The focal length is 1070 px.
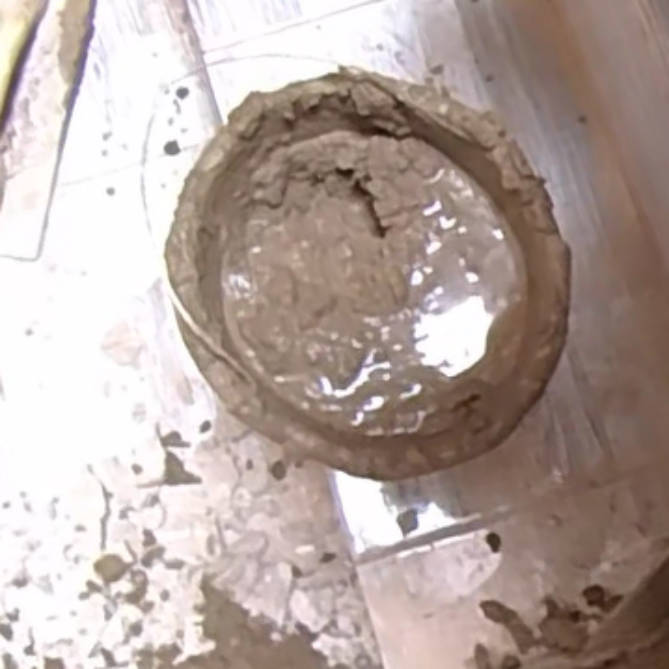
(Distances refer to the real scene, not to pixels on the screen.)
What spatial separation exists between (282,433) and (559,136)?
331 mm

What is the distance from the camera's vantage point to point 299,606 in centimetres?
92.8

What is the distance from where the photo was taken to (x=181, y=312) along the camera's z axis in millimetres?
626

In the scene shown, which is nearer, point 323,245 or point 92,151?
point 323,245

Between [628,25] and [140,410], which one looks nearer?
[628,25]

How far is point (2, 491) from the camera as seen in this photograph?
116.2cm

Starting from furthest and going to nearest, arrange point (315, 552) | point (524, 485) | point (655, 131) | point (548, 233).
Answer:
point (315, 552), point (524, 485), point (655, 131), point (548, 233)

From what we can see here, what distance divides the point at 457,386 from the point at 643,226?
8.74 inches

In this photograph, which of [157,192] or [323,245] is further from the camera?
[157,192]

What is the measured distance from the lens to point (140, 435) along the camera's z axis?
3.180 ft

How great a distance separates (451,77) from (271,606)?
0.464 metres

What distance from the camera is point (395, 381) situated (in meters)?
0.658

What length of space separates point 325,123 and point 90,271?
1.261ft

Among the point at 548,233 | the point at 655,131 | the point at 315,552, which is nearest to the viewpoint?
the point at 548,233

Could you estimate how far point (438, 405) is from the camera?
655 millimetres

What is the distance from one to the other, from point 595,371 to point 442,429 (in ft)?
0.570

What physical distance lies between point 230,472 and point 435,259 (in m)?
0.356

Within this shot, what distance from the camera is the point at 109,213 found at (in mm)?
1000

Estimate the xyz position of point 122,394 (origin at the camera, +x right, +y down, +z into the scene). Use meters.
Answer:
(-0.189, 0.052, 0.976)

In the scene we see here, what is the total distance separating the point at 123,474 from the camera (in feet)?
3.156

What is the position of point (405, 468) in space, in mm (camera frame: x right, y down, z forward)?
(41, 76, 619)

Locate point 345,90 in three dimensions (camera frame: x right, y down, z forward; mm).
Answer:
(7, -150, 650)

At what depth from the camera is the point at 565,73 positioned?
31.47 inches
